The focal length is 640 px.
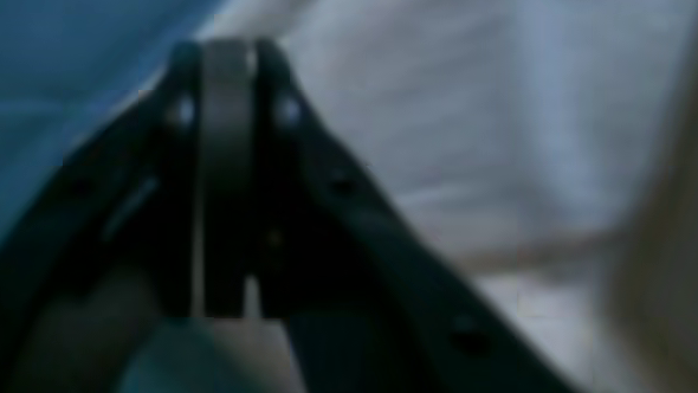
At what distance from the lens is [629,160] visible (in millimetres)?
182

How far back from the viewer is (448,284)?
72mm

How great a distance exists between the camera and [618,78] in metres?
0.18

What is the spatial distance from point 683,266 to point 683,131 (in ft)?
0.11

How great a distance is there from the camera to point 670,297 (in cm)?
18.5

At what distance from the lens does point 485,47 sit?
0.18m

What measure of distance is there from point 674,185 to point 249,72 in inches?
5.01

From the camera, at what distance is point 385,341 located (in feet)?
0.23

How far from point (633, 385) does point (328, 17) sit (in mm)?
124

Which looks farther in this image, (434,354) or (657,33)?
(657,33)

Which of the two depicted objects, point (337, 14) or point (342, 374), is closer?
point (342, 374)

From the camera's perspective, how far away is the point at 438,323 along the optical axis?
6.7cm

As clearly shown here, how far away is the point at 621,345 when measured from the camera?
18.5 cm

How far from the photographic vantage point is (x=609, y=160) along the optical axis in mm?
182

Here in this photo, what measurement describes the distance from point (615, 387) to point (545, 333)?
2.2cm

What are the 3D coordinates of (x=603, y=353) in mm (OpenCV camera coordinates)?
(64, 40, 185)

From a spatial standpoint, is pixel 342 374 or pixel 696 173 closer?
pixel 342 374

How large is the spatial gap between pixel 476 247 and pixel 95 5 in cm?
12.5

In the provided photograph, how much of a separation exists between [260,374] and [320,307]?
0.10 m

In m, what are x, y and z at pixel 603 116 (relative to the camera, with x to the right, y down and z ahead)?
(0.064, -0.021, 0.181)

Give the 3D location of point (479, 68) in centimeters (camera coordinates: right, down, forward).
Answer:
(3.3, -3.5, 17.8)
